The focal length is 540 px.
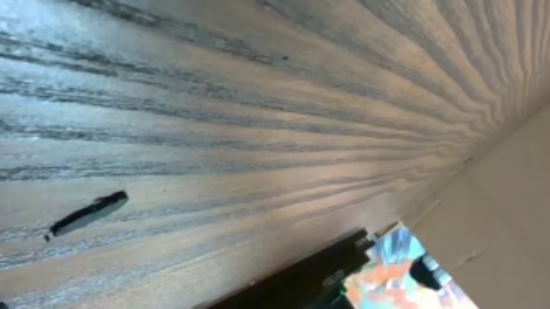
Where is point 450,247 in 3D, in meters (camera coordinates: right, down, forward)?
(0.264, 0.139, 0.809)

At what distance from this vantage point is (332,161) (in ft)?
0.574

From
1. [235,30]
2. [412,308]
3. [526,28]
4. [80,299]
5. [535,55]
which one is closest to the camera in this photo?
[235,30]

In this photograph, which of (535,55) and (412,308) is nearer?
(535,55)

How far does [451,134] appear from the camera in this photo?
33.4 centimetres

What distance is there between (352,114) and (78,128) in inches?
3.47

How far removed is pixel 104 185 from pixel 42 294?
0.039m

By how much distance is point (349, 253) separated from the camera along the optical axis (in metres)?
0.465

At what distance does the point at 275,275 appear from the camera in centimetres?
36.3

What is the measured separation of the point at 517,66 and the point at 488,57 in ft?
0.270

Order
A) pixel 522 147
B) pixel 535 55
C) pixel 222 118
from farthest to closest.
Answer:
pixel 522 147, pixel 535 55, pixel 222 118

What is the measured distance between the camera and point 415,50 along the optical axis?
0.415ft

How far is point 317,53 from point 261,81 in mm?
12

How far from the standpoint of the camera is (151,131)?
0.255ft

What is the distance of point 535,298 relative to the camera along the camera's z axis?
29.67 inches

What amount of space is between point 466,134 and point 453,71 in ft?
0.775

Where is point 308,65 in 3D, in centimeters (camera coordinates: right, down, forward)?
(0.6, -1.6, 9.3)

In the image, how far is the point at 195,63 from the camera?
0.070m

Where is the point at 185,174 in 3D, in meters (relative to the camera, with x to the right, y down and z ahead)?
(-0.017, 0.004, 0.101)

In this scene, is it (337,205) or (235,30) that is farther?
(337,205)

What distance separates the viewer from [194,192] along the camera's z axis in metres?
0.114

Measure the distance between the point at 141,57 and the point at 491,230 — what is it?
31.42 inches

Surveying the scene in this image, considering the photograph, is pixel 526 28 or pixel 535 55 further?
pixel 535 55
